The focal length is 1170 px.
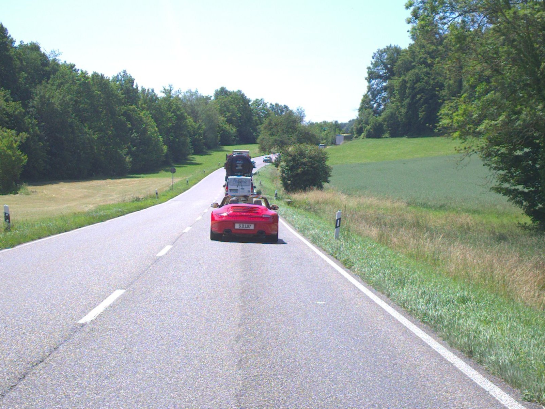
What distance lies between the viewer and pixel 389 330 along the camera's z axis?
13.0 metres

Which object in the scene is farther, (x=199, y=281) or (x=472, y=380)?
(x=199, y=281)

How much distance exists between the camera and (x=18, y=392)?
8.47 m

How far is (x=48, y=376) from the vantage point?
358 inches

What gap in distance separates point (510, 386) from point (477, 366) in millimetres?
1035

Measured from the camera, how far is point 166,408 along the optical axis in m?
7.97

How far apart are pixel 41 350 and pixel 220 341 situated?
6.08 feet

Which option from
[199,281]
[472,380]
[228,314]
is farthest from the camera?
[199,281]

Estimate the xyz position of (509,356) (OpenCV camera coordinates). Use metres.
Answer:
(2.04, 1.30, 10.07)

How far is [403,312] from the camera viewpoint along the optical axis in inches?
585

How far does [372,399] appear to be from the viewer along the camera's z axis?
855 cm

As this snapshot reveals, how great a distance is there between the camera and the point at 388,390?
8934mm

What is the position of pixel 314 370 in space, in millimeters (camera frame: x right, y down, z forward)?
(352, 1381, 9770)

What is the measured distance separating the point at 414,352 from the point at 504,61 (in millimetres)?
46946

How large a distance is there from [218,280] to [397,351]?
791 cm

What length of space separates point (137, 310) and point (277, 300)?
2.38 metres

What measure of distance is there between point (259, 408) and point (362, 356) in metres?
2.74

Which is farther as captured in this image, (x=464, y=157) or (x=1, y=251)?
(x=464, y=157)

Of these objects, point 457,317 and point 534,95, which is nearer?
point 457,317

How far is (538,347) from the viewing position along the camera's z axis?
10646 millimetres

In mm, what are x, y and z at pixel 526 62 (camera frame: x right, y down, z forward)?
(13474, -7497, 62033)

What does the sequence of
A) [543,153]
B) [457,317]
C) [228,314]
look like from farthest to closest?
[543,153]
[228,314]
[457,317]

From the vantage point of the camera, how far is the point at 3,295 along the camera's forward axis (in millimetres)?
15677
